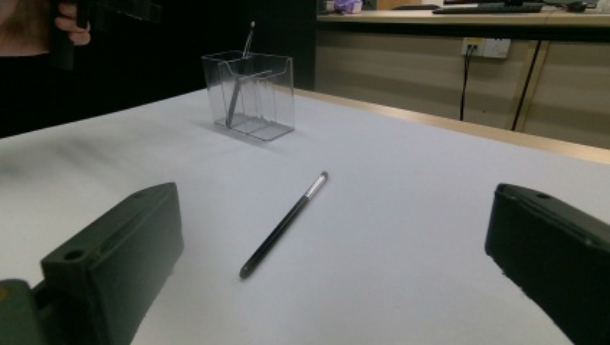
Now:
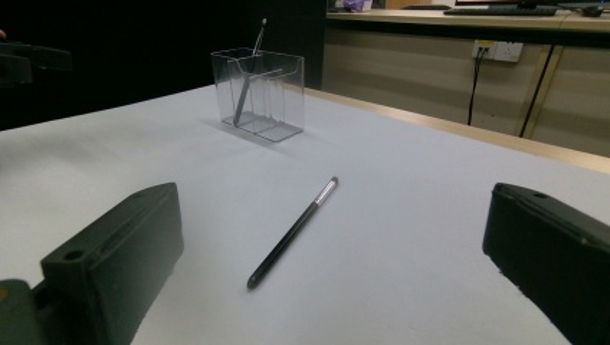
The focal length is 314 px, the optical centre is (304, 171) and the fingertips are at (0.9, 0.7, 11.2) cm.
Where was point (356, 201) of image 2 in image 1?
[345, 195]
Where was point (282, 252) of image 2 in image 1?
[273, 243]
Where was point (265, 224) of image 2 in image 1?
[257, 218]
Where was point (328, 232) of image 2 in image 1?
[319, 223]
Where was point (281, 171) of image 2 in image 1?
[273, 169]
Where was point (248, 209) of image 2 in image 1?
[240, 204]
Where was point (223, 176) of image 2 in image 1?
[217, 174]
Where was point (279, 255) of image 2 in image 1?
[271, 246]
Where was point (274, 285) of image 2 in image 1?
[266, 275]
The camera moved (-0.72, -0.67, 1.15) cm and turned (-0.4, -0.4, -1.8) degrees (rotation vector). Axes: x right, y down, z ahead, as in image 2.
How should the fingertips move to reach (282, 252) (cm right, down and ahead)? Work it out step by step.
Same point in image 1: (273, 243)
Lens distortion: small
Without the rotation = (273, 243) rotated by (0.4, 0.4, 1.8) degrees = (273, 240)
Parallax in y = 240 - 252 = -12 px
Pixels from centre = 240 - 171 = 69 px
Depth = (focal length * move down - pixels from centre * move ahead) / parallax = (314 * (-0.67) - 69 * 1.15) / (-12) = (-210.38 - 79.35) / (-12) = -289.73 / (-12) = 24.1 cm
Right of the camera = (x - centre x) * depth / focal length = (282 - 304) * 24.1 / 314 = -1.7 cm
Down from the camera = (y - centre y) * depth / focal length = (252 - 171) * 24.1 / 314 = 6.2 cm
From the fingertips = (right, down, depth) - fingertips = (-1.7, 6.2, 24.1) - (0.9, 0.7, 11.2) = (-2.6, 5.5, 12.9) cm
Between the fingers? no
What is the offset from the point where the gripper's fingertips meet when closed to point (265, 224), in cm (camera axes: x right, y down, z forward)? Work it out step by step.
Same point in image 1: (257, 218)
Lens distortion: small
Without the rotation = (257, 218) rotated by (0.4, 0.4, 1.8) degrees = (258, 214)
Parallax in y = 214 - 224 = -10 px
Pixels from centre = 214 - 171 = 43 px
Depth = (focal length * move down - pixels from centre * move ahead) / parallax = (314 * (-0.67) - 43 * 1.15) / (-10) = (-210.38 - 49.45) / (-10) = -259.83 / (-10) = 26.0 cm
Right of the camera = (x - centre x) * depth / focal length = (265 - 304) * 26.0 / 314 = -3.2 cm
Down from the camera = (y - centre y) * depth / focal length = (224 - 171) * 26.0 / 314 = 4.4 cm
From the fingertips = (right, down, depth) - fingertips = (-3.2, 4.4, 26.0) - (0.9, 0.7, 11.2) = (-4.1, 3.7, 14.8) cm
Between the fingers? no
